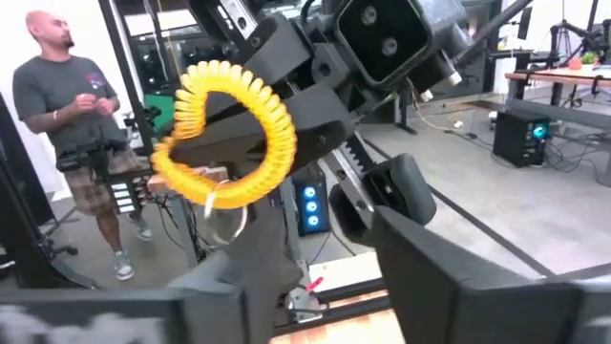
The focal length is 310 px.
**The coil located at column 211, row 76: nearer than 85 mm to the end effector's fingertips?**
yes

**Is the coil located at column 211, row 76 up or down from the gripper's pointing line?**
up

